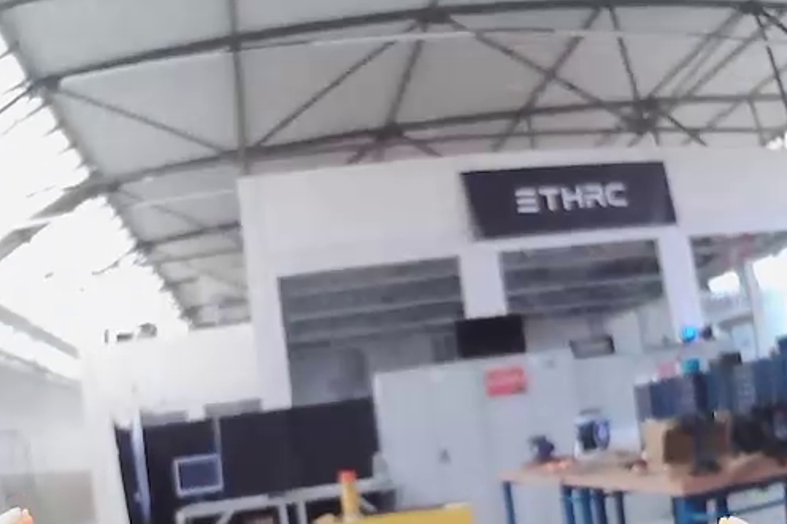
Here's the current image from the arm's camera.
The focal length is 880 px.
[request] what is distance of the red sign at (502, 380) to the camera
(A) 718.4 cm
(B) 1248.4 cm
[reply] (A) 718.4 cm
